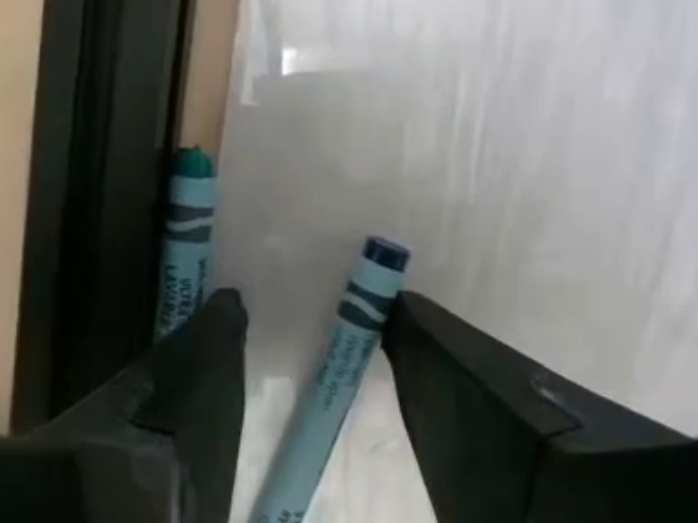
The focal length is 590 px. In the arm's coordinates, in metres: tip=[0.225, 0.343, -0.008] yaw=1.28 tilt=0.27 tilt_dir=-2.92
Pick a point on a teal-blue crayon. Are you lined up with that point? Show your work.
Teal-blue crayon: at (319, 404)
Spot straight below the gripper: (320, 320)
Offset right in the picture ~ 0.000 m
Offset up in the picture ~ -0.011 m
Picture right, in the arm's axes = (cos(yaw), sin(yaw)) = (cos(1.28), sin(1.28)) = (0.287, 0.958)
Picture up, in the arm's axes = (-sin(yaw), cos(yaw)) = (-0.958, 0.287)
Move = offset right * picture right + offset up * picture up = 0.000 * (0.287, 0.958) + (-0.011) * (-0.958, 0.287) = (0.011, -0.003) m
Goal = tip + move = (0.225, 0.343) + (0.011, -0.003) = (0.236, 0.340) m
Distance to move = sqrt(0.011**2 + (-0.003)**2) = 0.011 m
Lined up (within 0.02 m)? 0.011 < 0.02, so yes
